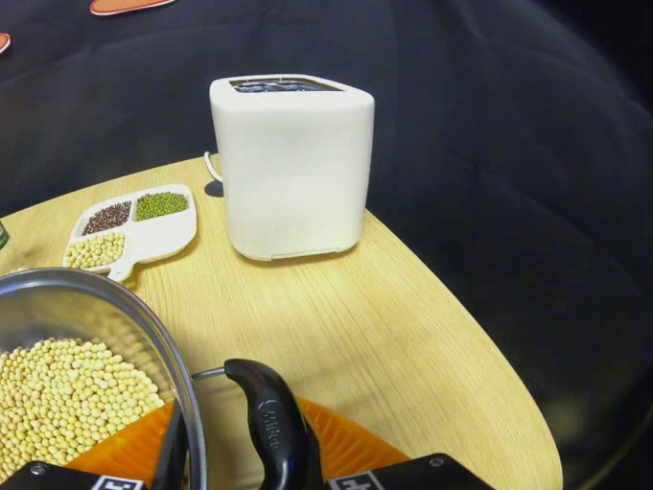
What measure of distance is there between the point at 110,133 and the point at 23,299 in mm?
413

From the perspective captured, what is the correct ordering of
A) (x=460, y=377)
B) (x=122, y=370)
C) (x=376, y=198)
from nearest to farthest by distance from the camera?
1. (x=122, y=370)
2. (x=460, y=377)
3. (x=376, y=198)

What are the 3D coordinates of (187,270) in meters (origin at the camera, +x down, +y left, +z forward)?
(0.024, 0.115, 0.236)

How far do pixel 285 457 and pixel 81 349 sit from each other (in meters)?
0.156

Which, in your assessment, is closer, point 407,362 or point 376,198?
point 407,362

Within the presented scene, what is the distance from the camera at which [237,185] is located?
19.6cm

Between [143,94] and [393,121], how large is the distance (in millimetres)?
491

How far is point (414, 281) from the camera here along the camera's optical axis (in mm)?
244

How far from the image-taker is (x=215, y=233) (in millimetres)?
281

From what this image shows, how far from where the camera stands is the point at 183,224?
269 millimetres

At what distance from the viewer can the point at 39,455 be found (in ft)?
0.232

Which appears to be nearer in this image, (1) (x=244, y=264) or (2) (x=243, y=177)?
(2) (x=243, y=177)

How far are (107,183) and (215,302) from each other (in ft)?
1.136

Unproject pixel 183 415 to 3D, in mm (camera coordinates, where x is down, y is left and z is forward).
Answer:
(75, 50, 91)

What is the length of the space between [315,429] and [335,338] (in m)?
0.098

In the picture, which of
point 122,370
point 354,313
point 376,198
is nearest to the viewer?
point 122,370

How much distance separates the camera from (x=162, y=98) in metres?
0.413

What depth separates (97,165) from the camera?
1.348 feet

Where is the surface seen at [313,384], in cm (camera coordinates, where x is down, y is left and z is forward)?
(9.2, 0.3, 16.6)

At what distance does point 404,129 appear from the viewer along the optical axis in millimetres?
601

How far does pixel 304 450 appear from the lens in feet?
0.279

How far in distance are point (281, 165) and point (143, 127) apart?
15.76 inches

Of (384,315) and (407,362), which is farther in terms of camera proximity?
(384,315)
